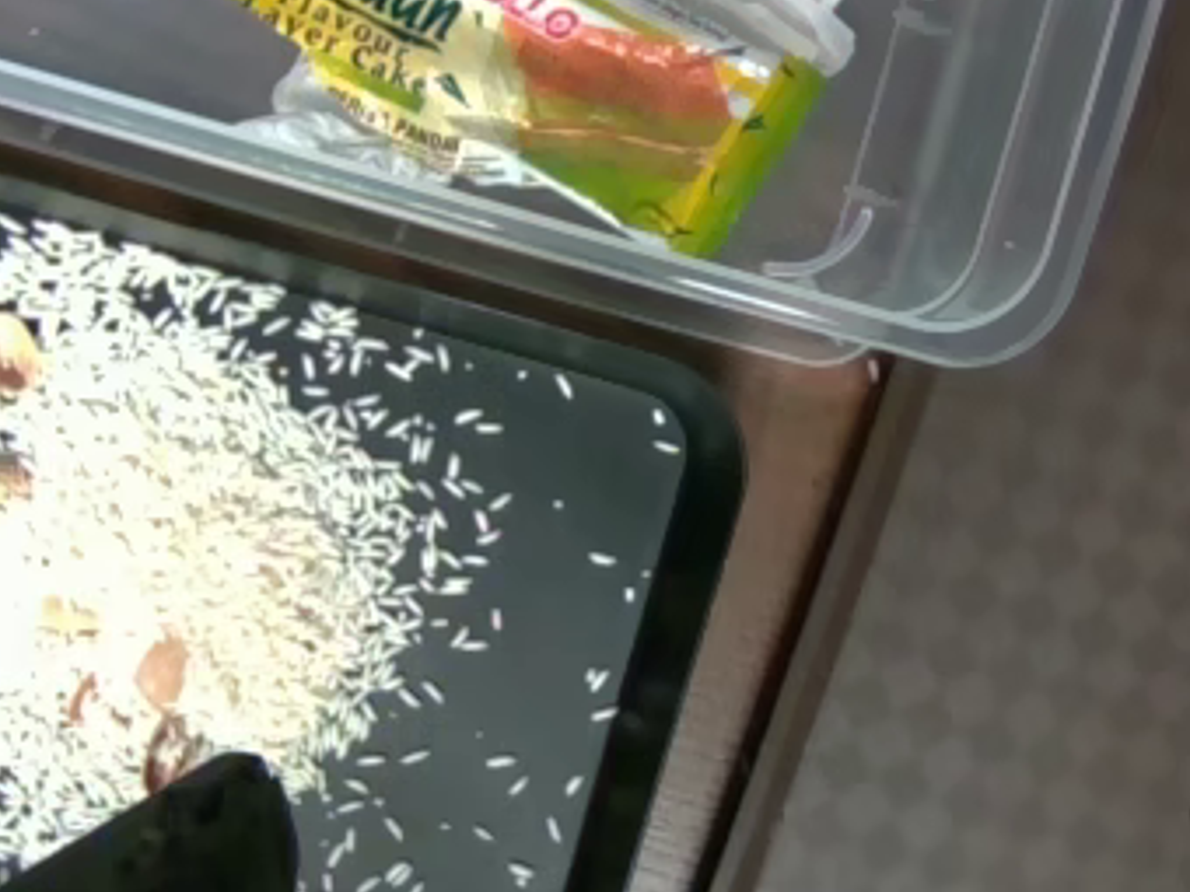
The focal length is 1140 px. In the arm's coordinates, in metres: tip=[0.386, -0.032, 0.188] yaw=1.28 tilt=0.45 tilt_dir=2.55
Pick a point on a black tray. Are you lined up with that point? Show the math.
Black tray: at (631, 498)
Where the gripper would land: (623, 520)
Gap right in the picture ≈ 0.002 m
Gap up in the picture ≈ 0.006 m
Picture right, in the arm's axes = (cos(yaw), sin(yaw)) = (cos(1.28), sin(1.28)) = (0.287, 0.958)
Picture up, in the arm's axes = (-sin(yaw), cos(yaw)) = (-0.958, 0.287)
Move = gap right · picture right + gap up · picture up = 0.002 · (0.287, 0.958) + 0.006 · (-0.958, 0.287) = (-0.005, 0.004) m
Goal = tip + move = (0.386, -0.032) + (-0.005, 0.004) = (0.381, -0.028) m
Distance to move = √((-0.005)² + 0.004²) = 0.006 m
Lined up (within 0.02 m)? 0.006 < 0.02, so yes
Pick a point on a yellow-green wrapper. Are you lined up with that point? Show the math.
Yellow-green wrapper: at (491, 43)
Where the gripper would land: (623, 520)
Gap right in the picture ≈ -0.032 m
Gap up in the picture ≈ 0.110 m
Picture right, in the arm's axes = (cos(yaw), sin(yaw)) = (cos(1.28), sin(1.28)) = (0.287, 0.958)
Picture up, in the arm's axes = (-sin(yaw), cos(yaw)) = (-0.958, 0.287)
Move = gap right · picture right + gap up · picture up = -0.032 · (0.287, 0.958) + 0.110 · (-0.958, 0.287) = (-0.115, 0.001) m
Goal = tip + move = (0.386, -0.032) + (-0.115, 0.001) = (0.271, -0.031) m
Distance to move = √((-0.115)² + 0.001²) = 0.115 m
Lined up (within 0.02 m)? 0.115 ≥ 0.02, so no
